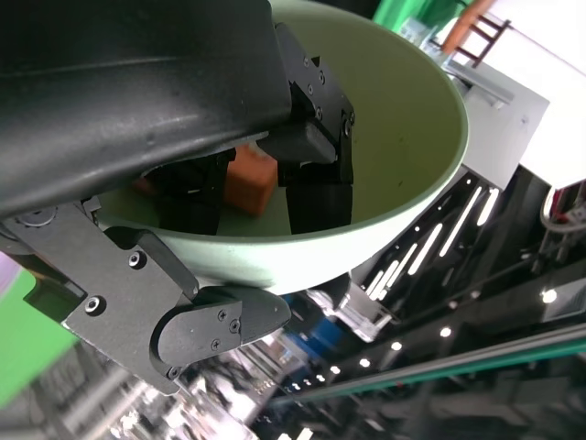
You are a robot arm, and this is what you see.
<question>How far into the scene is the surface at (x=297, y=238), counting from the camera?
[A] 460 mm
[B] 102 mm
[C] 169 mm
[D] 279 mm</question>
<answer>[B]</answer>
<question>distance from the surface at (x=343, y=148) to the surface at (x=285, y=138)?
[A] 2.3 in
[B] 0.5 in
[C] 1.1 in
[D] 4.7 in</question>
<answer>[C]</answer>
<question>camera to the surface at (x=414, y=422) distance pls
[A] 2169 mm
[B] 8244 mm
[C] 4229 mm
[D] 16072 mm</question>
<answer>[C]</answer>
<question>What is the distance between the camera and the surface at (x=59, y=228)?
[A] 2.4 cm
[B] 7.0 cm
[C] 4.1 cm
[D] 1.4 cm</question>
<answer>[B]</answer>
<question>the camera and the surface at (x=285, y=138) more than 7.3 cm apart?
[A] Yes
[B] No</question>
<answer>[A]</answer>
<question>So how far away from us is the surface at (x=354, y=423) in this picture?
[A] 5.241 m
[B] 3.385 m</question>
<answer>[A]</answer>
